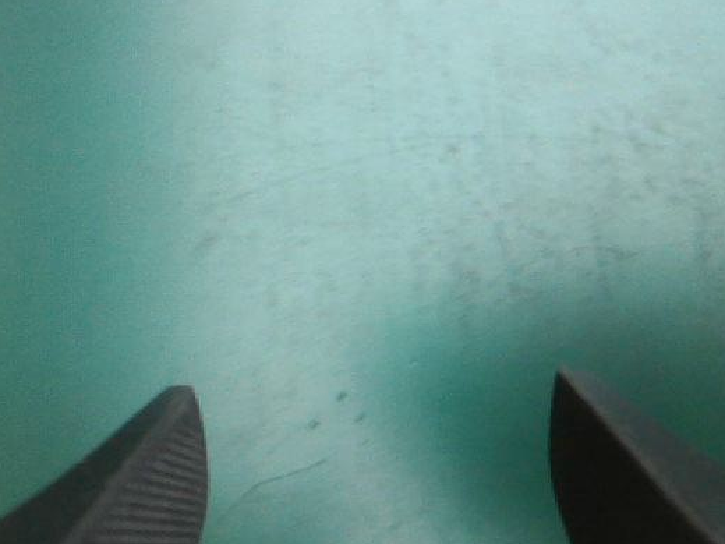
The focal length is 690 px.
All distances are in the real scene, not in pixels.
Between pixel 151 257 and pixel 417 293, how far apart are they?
0.106 m

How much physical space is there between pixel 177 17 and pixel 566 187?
7.52 inches

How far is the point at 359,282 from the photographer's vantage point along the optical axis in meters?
0.281

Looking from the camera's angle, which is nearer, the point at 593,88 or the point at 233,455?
the point at 233,455

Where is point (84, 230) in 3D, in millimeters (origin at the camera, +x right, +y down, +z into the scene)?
(-105, -16, 263)

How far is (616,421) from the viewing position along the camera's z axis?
0.097 meters

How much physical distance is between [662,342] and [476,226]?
0.314 feet

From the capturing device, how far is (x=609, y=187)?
322 mm

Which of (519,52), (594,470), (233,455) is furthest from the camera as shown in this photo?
(519,52)

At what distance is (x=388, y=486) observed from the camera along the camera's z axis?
0.846 ft

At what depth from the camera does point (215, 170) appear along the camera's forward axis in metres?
0.283

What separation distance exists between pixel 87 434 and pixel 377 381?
0.343ft

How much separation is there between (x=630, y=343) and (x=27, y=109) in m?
0.267

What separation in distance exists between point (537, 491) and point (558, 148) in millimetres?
154

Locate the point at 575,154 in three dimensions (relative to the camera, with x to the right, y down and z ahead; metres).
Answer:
(0.100, -0.056, 0.324)

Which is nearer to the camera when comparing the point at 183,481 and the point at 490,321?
the point at 183,481

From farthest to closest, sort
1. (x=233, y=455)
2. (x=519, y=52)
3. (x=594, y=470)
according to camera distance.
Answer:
1. (x=519, y=52)
2. (x=233, y=455)
3. (x=594, y=470)

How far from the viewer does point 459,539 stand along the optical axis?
258 millimetres

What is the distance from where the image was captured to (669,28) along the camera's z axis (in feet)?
1.186

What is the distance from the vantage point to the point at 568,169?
0.321 m

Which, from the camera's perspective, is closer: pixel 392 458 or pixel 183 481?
pixel 183 481

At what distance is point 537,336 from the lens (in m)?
0.291

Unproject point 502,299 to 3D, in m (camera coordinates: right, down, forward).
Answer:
(0.059, 0.012, 0.293)
